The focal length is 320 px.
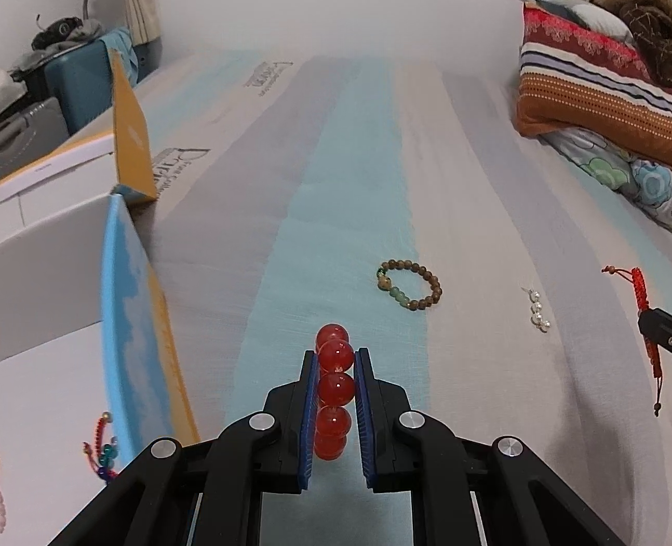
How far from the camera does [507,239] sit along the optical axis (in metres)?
0.363

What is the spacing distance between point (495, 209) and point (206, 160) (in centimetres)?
44.6

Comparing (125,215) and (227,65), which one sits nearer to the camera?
(125,215)

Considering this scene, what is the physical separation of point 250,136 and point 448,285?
0.432m

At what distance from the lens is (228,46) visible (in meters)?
0.919

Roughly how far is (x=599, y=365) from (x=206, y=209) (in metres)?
0.482

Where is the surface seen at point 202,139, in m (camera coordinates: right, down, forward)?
(-0.247, -0.250, 0.520)

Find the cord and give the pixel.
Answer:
(641, 289)

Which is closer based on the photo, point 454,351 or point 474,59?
point 454,351

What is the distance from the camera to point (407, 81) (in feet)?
2.660

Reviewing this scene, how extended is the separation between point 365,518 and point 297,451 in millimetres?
151

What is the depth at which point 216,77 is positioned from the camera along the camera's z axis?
2.552 ft

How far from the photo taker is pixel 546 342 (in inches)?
10.11

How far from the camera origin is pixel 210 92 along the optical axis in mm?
712

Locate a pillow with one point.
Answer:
[623, 101]

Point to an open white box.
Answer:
(26, 360)

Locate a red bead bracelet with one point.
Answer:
(335,391)

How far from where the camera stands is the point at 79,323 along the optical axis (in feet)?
0.741

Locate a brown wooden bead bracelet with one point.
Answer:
(410, 285)

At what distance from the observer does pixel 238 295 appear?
0.274 metres

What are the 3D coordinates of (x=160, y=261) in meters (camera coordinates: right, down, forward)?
(-0.182, -0.014, 0.296)

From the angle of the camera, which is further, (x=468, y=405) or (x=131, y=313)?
(x=468, y=405)
